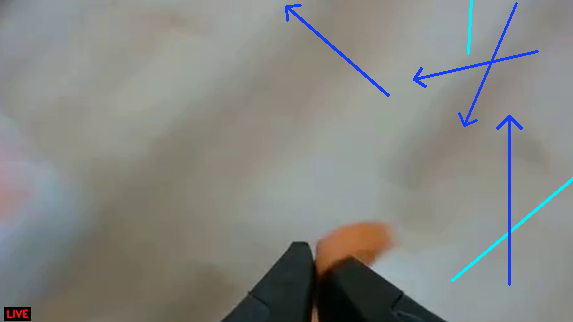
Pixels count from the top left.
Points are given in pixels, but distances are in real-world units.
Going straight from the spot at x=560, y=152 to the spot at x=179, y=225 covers 0.209 meters.
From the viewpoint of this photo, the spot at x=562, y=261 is 0.217 meters away.
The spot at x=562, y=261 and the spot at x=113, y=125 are 0.244 meters apart.
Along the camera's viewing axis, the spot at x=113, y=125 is 0.212 meters out.
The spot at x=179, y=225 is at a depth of 0.203 meters.
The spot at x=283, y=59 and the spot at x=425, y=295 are 0.144 meters apart.
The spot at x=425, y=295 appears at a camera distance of 0.206 meters.
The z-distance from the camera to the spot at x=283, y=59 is 0.228 meters.
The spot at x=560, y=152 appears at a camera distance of 0.231 meters.
